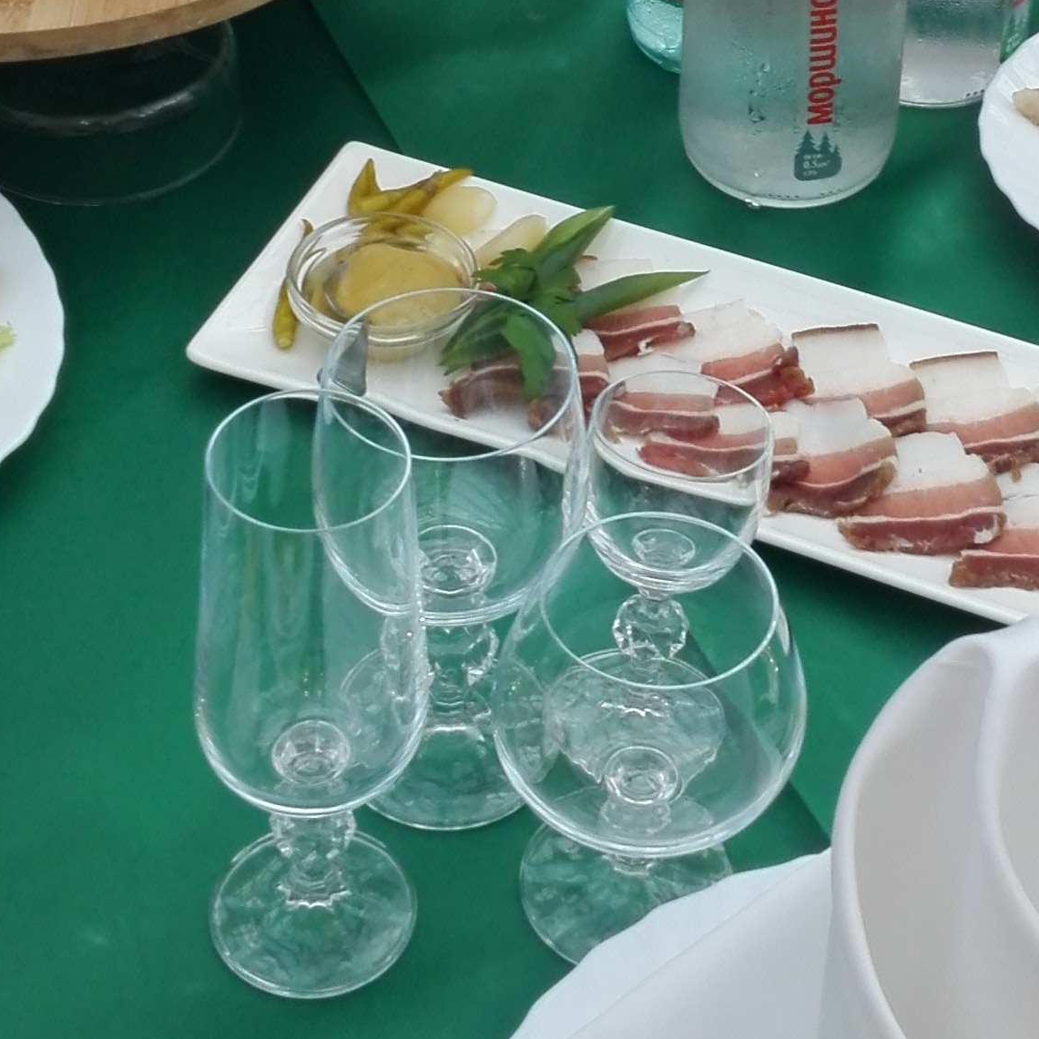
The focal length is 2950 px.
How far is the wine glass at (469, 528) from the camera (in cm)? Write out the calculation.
Endpoints: (473, 290), (476, 827)
True span ≈ 14.2 cm
Span in the image = √((476 - 473)² + (827 - 290)²) = 537 px
Distance = focal length · true span / span in the image = 2950 · 14.2 / 537 = 78.0 cm
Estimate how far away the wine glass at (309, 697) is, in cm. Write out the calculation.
Endpoints: (309, 398), (309, 999)
True span ≈ 14.7 cm
Span in the image = 999 - 398 = 601 px
Distance = focal length · true span / span in the image = 2950 · 14.7 / 601 = 72.2 cm
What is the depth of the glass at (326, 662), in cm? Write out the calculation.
Endpoints: (311, 398), (311, 1001)
True span ≈ 14.8 cm
Span in the image = 1001 - 398 = 603 px
Distance = focal length · true span / span in the image = 2950 · 14.8 / 603 = 72.4 cm
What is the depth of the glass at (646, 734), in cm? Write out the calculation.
Endpoints: (590, 512), (588, 950)
True span ≈ 11.1 cm
Span in the image = √((590 - 588)² + (950 - 512)²) = 438 px
Distance = focal length · true span / span in the image = 2950 · 11.1 / 438 = 74.8 cm
